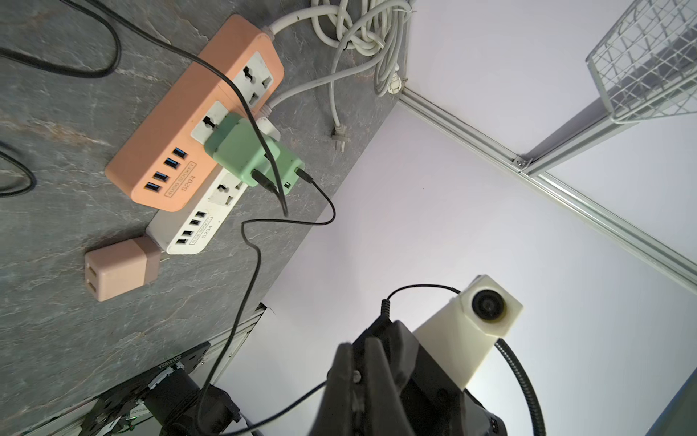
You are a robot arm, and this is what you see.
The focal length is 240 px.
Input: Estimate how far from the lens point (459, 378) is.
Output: About 15.3 centimeters.
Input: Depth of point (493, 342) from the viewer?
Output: About 15.6 centimeters.
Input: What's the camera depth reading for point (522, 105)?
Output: About 52.2 centimeters.
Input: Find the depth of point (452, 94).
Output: About 62.1 centimeters.
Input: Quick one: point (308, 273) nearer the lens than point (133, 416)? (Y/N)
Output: N.
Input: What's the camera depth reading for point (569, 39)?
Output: About 37.0 centimeters.
